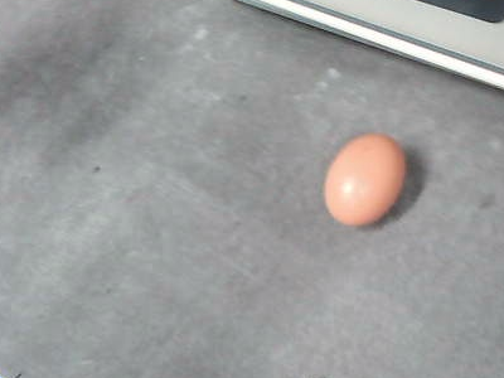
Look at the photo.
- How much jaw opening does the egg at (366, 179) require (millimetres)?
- 46mm
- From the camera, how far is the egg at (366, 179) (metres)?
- 0.322m
